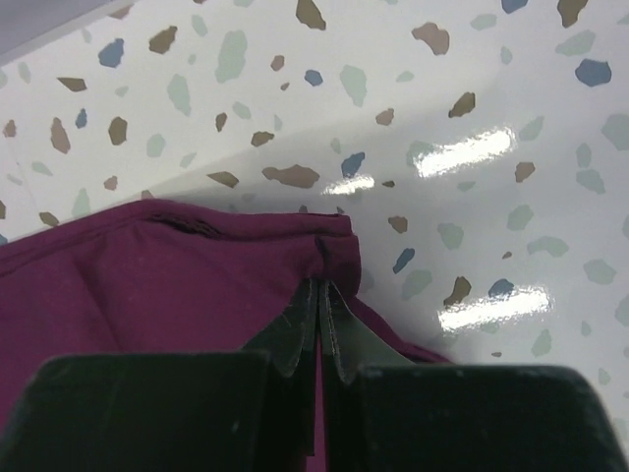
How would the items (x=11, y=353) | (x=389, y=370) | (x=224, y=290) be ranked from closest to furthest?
1. (x=389, y=370)
2. (x=224, y=290)
3. (x=11, y=353)

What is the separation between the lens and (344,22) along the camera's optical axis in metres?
0.193

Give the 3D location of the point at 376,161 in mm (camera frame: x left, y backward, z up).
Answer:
(-28, -202, 42)

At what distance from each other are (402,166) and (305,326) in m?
0.129

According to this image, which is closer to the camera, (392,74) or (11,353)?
(392,74)

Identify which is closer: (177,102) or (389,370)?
(389,370)

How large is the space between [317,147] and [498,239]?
4.18 inches

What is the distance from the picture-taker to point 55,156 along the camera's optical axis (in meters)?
0.231

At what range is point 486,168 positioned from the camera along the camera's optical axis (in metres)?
0.195

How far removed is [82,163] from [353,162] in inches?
6.37

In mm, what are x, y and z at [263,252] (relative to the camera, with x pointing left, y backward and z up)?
(31, -203, -5)

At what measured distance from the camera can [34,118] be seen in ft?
0.751

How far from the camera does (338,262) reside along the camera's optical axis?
200 mm

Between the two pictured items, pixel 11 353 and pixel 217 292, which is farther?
pixel 11 353

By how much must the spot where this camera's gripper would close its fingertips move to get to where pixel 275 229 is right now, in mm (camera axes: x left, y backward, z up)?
(23, -52, 24)

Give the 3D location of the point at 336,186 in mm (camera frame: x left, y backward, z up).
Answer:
(-8, -208, 30)

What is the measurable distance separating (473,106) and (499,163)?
3.1 centimetres

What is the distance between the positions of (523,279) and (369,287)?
81mm

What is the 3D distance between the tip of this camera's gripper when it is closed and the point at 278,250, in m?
0.057

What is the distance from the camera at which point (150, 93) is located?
215 millimetres

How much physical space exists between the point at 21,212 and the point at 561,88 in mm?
315

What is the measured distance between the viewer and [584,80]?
182 millimetres

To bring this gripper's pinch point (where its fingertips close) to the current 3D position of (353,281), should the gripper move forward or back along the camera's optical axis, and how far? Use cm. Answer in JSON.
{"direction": "forward", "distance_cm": 5.9}

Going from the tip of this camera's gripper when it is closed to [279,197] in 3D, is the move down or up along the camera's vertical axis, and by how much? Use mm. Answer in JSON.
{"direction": "up", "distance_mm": 43}

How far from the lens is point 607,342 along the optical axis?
200mm

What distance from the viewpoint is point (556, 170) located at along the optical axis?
19.0cm

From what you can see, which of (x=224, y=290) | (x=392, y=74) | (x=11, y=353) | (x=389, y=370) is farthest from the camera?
(x=11, y=353)
